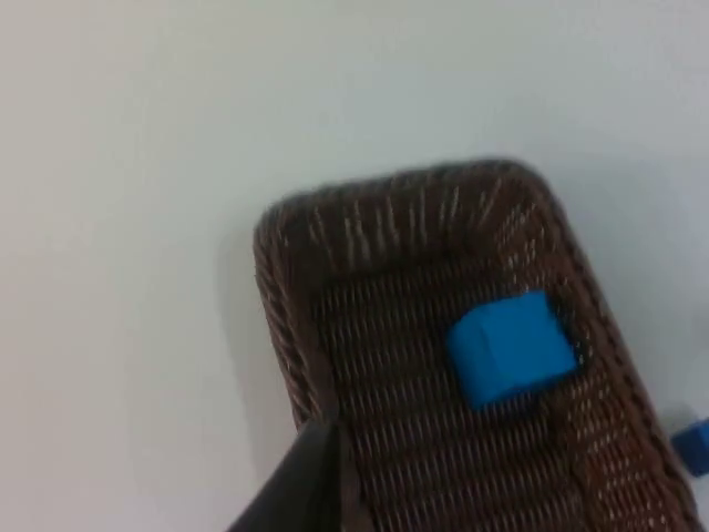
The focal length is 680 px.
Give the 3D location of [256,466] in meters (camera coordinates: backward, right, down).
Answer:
(-0.410, -0.061, 0.113)

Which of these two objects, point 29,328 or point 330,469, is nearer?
point 330,469

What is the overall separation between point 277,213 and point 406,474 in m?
0.18

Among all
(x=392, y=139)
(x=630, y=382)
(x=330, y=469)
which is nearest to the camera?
(x=330, y=469)

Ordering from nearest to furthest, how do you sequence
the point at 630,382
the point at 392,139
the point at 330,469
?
the point at 330,469, the point at 630,382, the point at 392,139

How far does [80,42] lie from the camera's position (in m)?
0.53

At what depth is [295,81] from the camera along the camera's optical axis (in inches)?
21.42

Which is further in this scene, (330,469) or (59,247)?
(59,247)

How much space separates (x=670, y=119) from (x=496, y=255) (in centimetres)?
23.1

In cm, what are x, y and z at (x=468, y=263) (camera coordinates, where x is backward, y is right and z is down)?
(-47.8, 7.7, -1.1)

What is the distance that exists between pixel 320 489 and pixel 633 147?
1.672 ft

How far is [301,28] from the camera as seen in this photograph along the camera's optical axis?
0.57m

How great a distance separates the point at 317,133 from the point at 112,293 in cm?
19.4

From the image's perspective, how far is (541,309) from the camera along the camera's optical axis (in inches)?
16.06

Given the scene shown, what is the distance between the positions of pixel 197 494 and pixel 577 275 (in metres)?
0.26

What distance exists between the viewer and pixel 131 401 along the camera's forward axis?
0.42 m

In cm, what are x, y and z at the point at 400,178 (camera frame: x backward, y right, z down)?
(-43.8, 2.7, -6.4)

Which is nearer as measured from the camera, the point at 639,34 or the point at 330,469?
the point at 330,469

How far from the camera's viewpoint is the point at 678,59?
0.61m

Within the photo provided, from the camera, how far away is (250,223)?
1.582ft

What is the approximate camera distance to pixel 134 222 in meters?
0.47

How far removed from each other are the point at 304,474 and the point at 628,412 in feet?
1.00

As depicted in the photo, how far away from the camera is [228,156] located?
0.51 m
